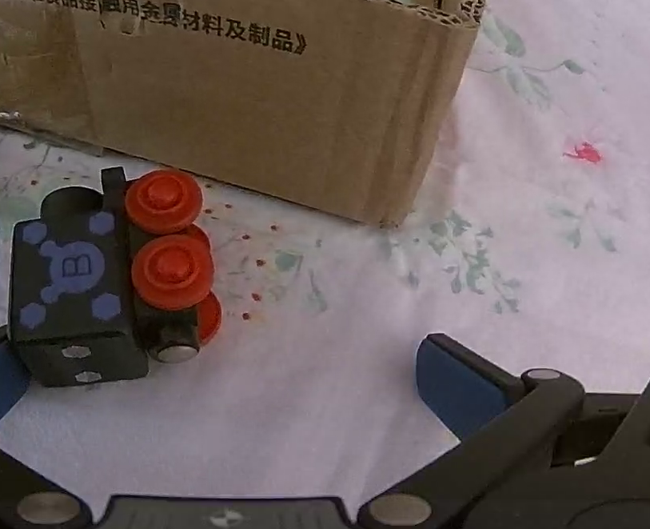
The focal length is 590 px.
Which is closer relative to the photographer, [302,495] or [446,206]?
[302,495]

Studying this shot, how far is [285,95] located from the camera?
13.9 cm

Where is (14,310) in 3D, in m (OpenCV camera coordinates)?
(-0.068, 0.012, 0.119)

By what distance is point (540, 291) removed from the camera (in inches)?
7.00

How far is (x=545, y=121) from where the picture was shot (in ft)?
0.73

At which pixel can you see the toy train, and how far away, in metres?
[110, 282], 0.127 metres

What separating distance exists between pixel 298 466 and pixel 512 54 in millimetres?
194

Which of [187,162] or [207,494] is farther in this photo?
[187,162]

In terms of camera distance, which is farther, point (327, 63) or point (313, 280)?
point (313, 280)

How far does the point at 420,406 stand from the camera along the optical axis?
0.502 ft

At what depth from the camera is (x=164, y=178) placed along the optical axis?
0.14 meters

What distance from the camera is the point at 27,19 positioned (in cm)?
13.4

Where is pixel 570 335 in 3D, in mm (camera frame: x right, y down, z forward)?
(76, 23, 171)

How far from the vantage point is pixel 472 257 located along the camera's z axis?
7.09 inches

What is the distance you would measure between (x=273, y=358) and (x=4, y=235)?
0.287 feet

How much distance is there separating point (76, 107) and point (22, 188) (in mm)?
32

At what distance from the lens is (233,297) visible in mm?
161

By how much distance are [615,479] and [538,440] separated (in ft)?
0.05
